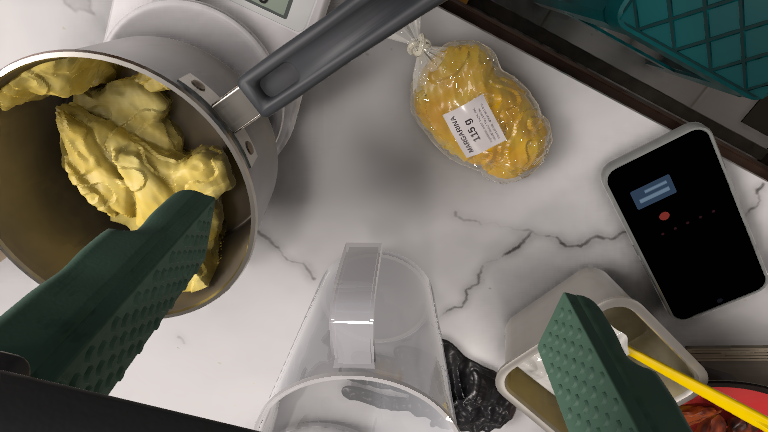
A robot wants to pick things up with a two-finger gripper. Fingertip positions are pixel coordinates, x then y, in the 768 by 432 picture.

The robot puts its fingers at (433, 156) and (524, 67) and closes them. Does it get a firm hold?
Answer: Yes

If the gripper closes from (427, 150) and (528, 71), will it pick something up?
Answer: Yes

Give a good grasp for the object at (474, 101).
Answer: [[436, 158], [528, 71]]

